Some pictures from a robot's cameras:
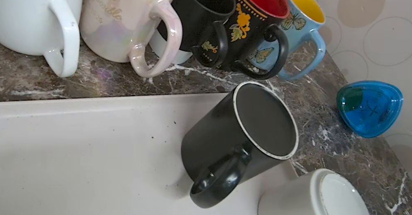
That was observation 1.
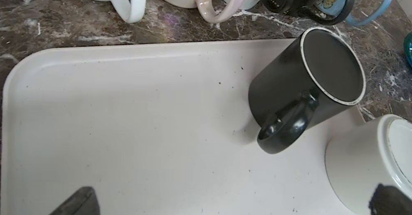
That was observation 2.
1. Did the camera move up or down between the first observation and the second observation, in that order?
Down
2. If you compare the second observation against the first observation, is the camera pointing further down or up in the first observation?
Up
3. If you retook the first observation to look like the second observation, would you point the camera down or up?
Down
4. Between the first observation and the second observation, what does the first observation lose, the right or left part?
Left
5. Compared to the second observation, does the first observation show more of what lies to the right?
Yes
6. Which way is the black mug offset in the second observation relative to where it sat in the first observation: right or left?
Right
